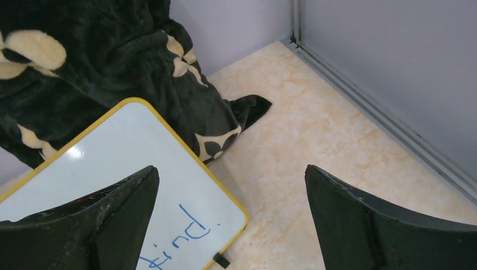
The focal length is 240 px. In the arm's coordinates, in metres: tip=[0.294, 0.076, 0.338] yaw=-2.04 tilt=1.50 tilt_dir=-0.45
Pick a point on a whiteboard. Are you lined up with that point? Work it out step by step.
Whiteboard: pixel (199, 219)
Where the gripper would land if it went straight down: (280, 259)
Offset right in the image ≈ -0.111 m
Offset up in the image ≈ 0.047 m
Image right, in the arm's axes = (cos(yaw), sin(yaw)) = (cos(-2.04), sin(-2.04)) = (-0.452, -0.892)
Image up, in the arm's axes = (-sin(yaw), cos(yaw)) = (0.892, -0.452)
Move = offset right · image right + offset up · image up = -0.111 · (-0.452, -0.892) + 0.047 · (0.892, -0.452) = (0.092, 0.078) m
New position = tip + move = (0.294, 0.076) + (0.092, 0.078) = (0.386, 0.154) m
Length of the move = √(0.092² + 0.078²) = 0.121 m
Lined up (within 0.02 m)? 0.121 ≥ 0.02, so no
